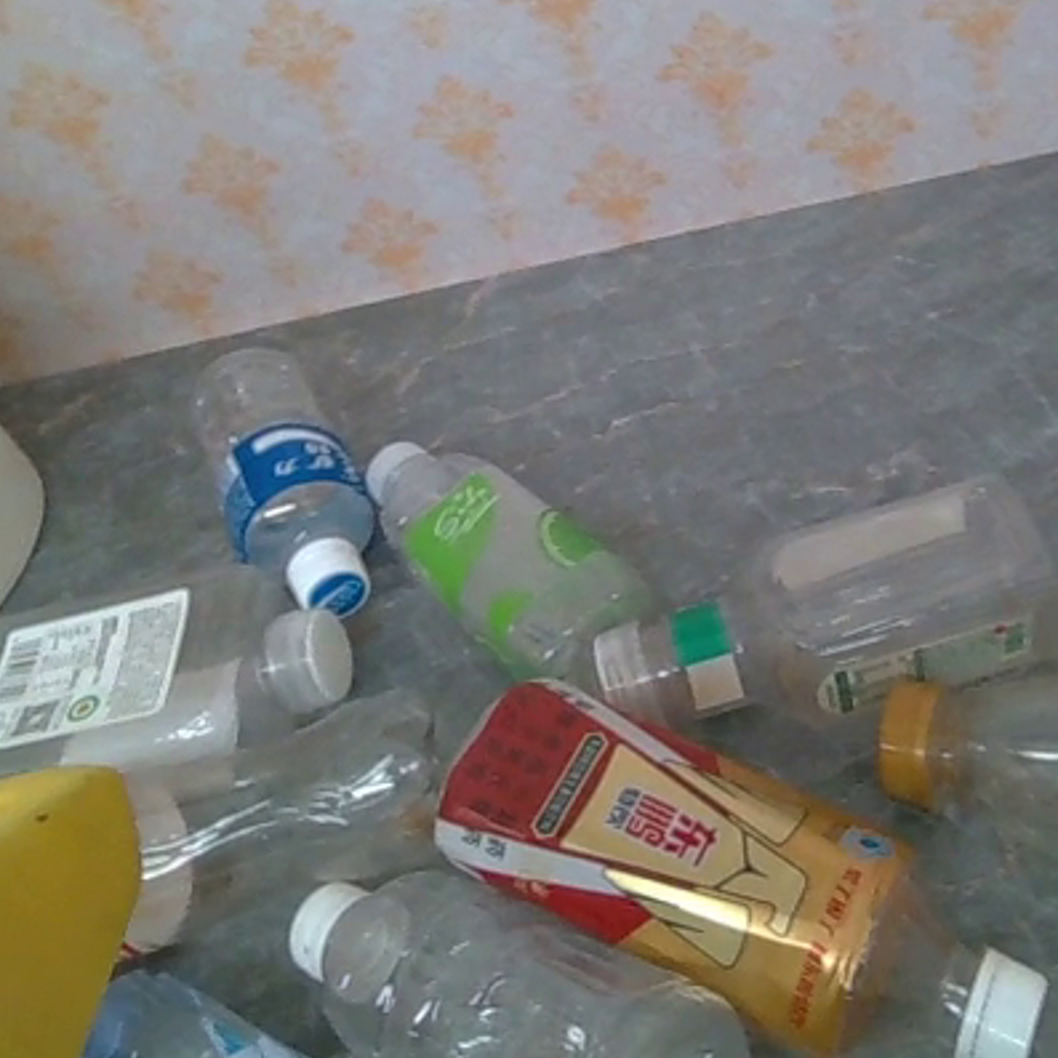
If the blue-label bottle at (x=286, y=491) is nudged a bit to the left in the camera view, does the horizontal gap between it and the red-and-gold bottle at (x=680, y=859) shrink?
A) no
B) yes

A) no

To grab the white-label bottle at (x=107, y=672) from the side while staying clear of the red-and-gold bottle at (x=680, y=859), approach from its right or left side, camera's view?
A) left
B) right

A) left

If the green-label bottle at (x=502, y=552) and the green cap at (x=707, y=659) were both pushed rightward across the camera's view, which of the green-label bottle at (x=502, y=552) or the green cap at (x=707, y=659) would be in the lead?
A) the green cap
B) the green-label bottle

A) the green cap

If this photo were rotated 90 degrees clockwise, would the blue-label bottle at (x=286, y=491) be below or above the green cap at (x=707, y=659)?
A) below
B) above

B) above

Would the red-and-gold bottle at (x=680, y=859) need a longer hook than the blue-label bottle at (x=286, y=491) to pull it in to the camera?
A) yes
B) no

B) no

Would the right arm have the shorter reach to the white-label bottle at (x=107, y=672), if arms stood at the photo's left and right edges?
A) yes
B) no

B) no

